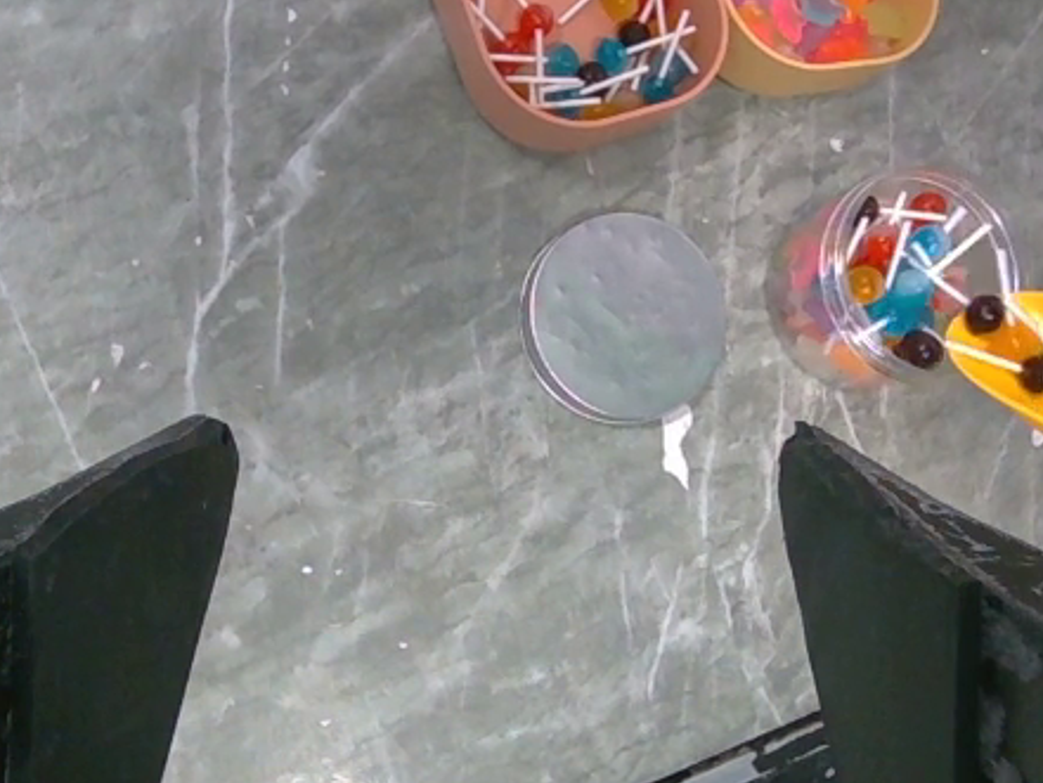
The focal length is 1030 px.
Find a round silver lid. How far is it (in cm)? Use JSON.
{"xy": [625, 301], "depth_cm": 40.5}
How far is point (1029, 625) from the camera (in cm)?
7.6
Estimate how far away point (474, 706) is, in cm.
37.7
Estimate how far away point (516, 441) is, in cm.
39.5
